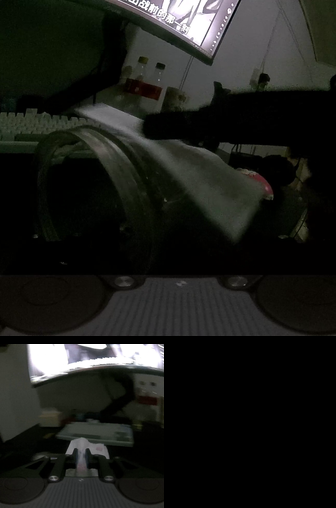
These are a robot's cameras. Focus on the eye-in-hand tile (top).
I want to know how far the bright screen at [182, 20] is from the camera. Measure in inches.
Maybe 12.3 in.

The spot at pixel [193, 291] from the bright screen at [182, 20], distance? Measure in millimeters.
434 mm or so.

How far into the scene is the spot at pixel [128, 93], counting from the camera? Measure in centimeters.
Its depth is about 57.8 cm.

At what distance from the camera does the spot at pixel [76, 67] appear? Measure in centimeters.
It's about 44.7 cm away.

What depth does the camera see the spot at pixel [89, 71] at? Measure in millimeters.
The camera is 475 mm from the spot at pixel [89, 71].

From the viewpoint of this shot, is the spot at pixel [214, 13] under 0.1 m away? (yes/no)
No

